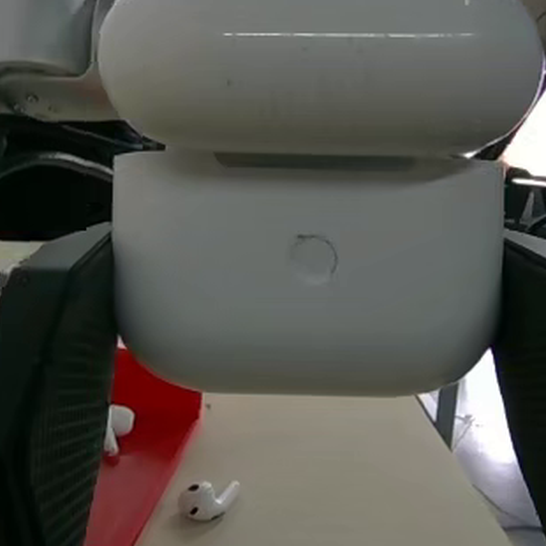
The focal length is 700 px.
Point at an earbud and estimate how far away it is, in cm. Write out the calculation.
Pixel: (198, 501)
Opposite edges: (178, 501), (233, 501)
Size in pixels = 233 − 178 = 55 px
True size ≈ 2.7 cm
Distance = focal length × true size ÷ size in pixels = 700 × 2.7 ÷ 55 = 34.4 cm
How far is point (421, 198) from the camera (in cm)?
8.5
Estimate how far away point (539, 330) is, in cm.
8.2
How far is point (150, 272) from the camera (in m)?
0.087
